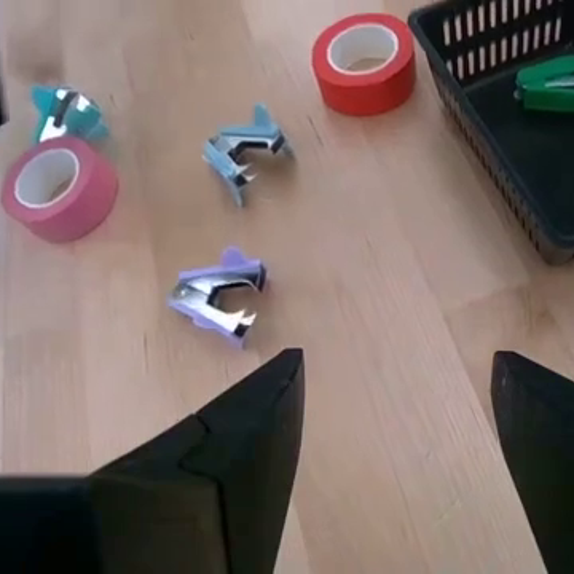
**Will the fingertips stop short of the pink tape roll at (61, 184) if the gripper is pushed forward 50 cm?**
No

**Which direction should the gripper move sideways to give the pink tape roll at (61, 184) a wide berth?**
right

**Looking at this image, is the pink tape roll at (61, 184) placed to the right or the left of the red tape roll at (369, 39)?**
left

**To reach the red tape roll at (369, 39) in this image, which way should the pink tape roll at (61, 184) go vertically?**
up

